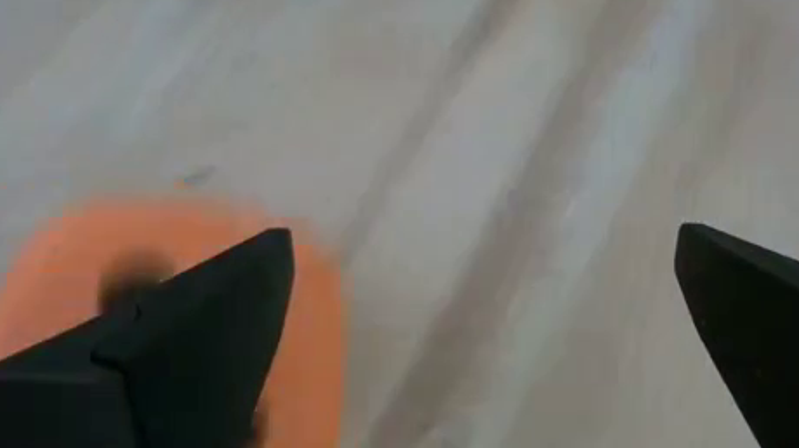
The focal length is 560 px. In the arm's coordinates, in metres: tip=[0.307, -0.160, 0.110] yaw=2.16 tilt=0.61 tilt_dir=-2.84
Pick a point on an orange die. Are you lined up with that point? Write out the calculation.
Orange die: at (42, 315)
Going straight down, the gripper lands at: (396, 264)
Offset right in the image ≈ -0.125 m
Offset up in the image ≈ -0.018 m
Image right, in the arm's axes = (cos(yaw), sin(yaw)) = (cos(2.16), sin(2.16)) = (-0.556, 0.831)
Image up, in the arm's axes = (-sin(yaw), cos(yaw)) = (-0.831, -0.556)
Move = offset right × image right + offset up × image up = -0.125 × (-0.556, 0.831) + (-0.018) × (-0.831, -0.556) = (0.084, -0.094) m
Goal = tip + move = (0.307, -0.160) + (0.084, -0.094) = (0.391, -0.254) m
Length of the move = √(0.084² + (-0.094)²) = 0.126 m
Lined up (within 0.02 m)? 0.126 ≥ 0.02, so no
